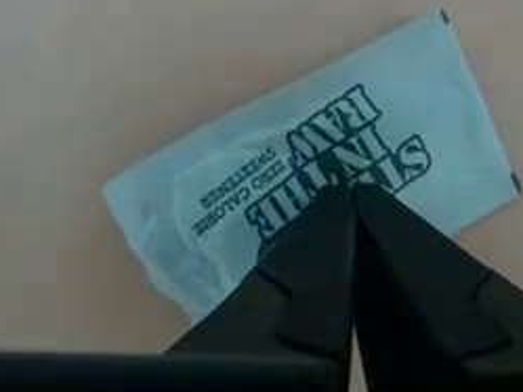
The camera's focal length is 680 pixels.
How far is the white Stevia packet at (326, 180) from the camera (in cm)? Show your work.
Physical span: about 6.2 cm
Edges: (148, 270), (484, 102)
Span in the image = sqrt((484 - 148)^2 + (270 - 102)^2) = 376 px
Depth = focal length * physical span / span in the image = 680 * 6.2 / 376 = 11.2 cm
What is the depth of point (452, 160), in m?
0.11
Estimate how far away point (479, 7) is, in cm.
11.7
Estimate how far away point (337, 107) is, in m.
0.11
